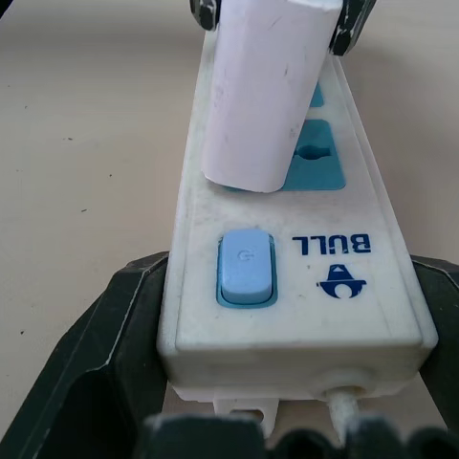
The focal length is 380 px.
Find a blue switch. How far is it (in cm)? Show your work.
Location: (243, 267)
Endpoints: (218, 266), (273, 266)
Size in the image = 273 − 218 = 55 px
Physical size ≈ 1.1 cm
Distance = focal length × physical size / size in the image = 380 × 1.1 / 55 = 7.6 cm
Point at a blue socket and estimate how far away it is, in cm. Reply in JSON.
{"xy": [317, 167], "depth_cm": 10.3}
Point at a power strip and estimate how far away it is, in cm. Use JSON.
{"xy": [288, 220], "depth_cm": 9.0}
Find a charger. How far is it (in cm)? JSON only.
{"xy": [265, 95], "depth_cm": 7.9}
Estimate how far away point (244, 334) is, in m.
0.071
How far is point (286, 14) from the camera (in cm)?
7.2
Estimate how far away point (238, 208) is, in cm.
9.2
